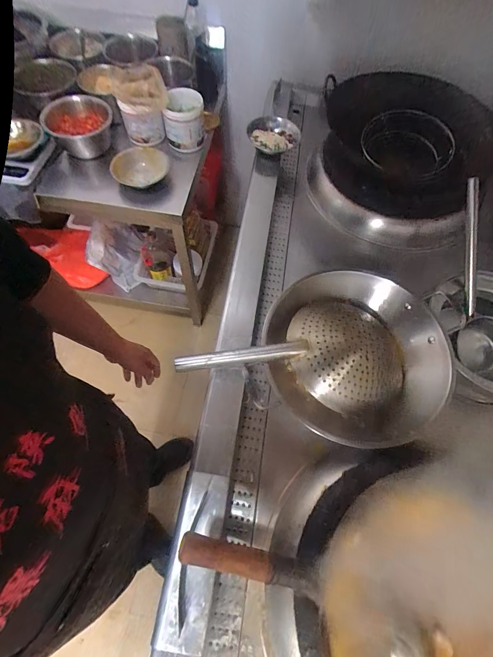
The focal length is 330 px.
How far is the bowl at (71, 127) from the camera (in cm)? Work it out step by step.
Endpoints: (39, 121), (112, 121)
Physical span ≈ 22.4 cm
Span in pixels = 112 - 39 = 73 px
Distance from the camera = focal length * physical span / span in pixels = 330 * 22.4 / 73 = 101.3 cm
